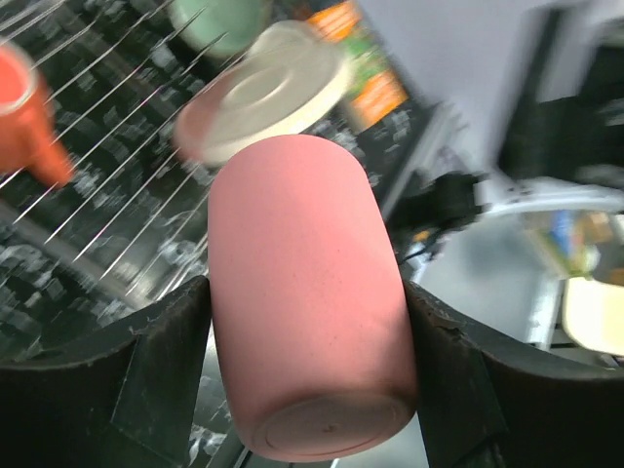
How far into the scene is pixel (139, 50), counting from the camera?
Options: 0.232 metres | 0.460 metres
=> 0.460 metres
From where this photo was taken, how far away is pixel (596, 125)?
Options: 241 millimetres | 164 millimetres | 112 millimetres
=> 241 millimetres
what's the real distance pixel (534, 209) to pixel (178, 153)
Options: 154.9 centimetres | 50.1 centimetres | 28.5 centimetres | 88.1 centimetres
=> 50.1 centimetres
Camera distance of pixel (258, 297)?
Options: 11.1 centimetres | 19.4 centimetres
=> 11.1 centimetres
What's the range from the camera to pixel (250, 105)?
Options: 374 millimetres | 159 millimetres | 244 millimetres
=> 374 millimetres
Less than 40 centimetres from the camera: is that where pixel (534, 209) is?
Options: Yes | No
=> No
